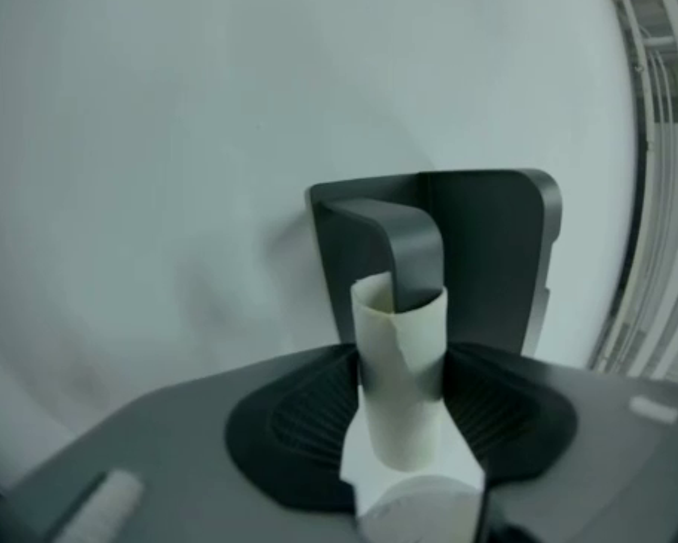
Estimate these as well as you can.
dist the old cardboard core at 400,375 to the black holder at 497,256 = 0.075 meters
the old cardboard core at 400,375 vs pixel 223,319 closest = the old cardboard core at 400,375
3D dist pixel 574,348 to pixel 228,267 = 0.567 meters
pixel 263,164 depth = 0.112 meters
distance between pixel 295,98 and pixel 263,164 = 0.040 meters
